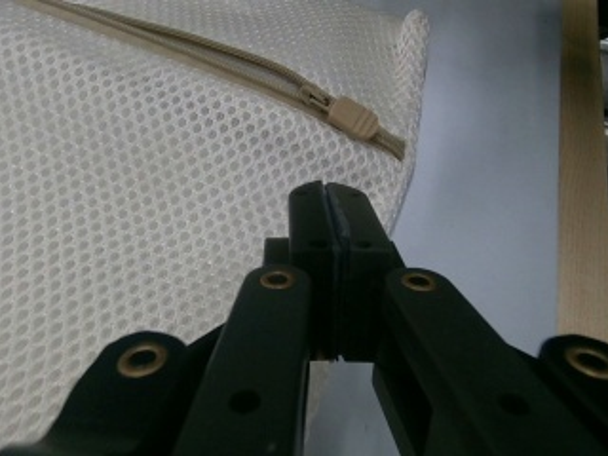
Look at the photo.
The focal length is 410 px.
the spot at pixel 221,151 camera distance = 13.1 centimetres
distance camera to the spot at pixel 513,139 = 16.3 centimetres
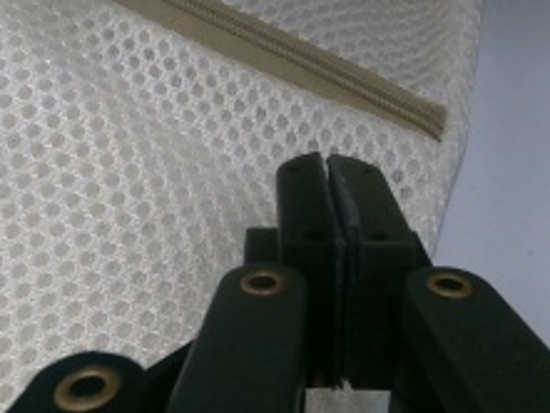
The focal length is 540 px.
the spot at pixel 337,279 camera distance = 7.0 centimetres
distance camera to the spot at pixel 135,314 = 9.4 centimetres
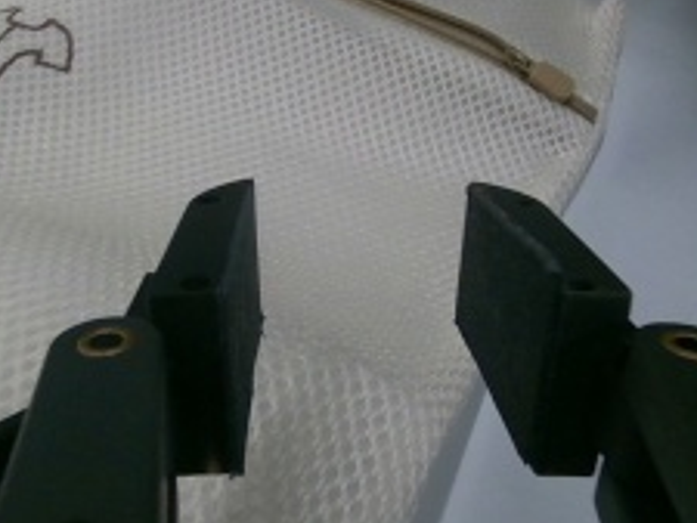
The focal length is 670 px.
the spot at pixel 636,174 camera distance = 24.4 centimetres
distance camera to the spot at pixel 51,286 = 15.5 centimetres
